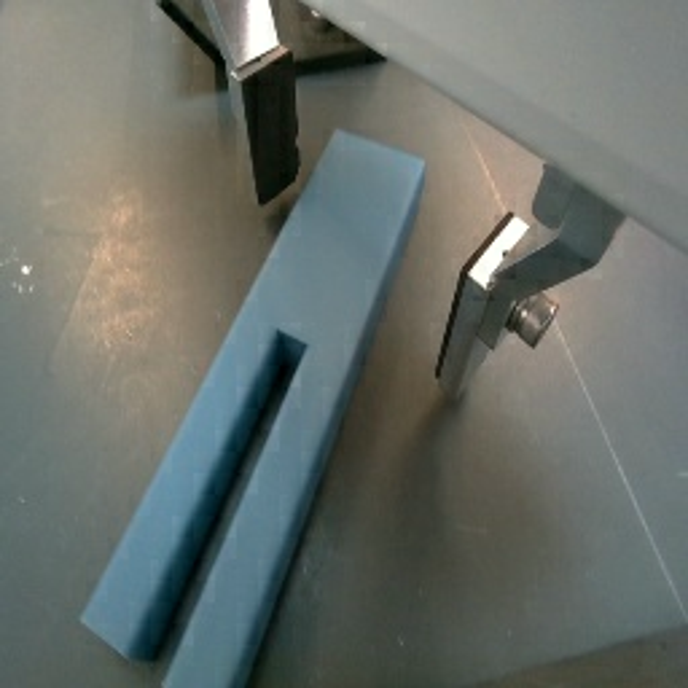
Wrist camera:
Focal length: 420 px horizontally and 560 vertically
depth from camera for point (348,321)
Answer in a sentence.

Along the camera's viewing axis, point (348,321) is 5.2 inches out.

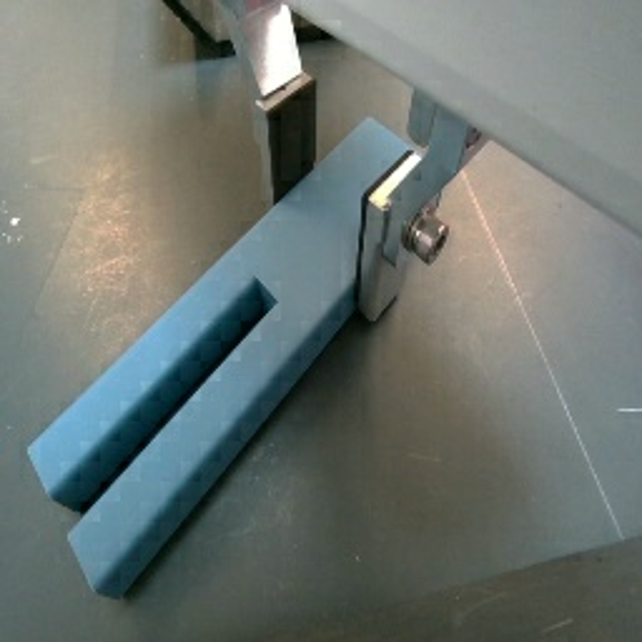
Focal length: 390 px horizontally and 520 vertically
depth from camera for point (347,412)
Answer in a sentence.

Along the camera's viewing axis, point (347,412) is 5.0 inches out.

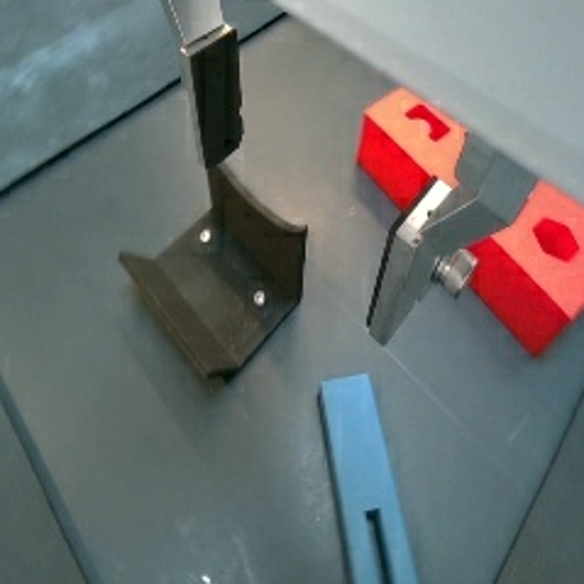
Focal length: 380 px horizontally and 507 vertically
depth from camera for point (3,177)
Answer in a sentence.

Along the camera's viewing axis, point (3,177) is 15.2 inches out.

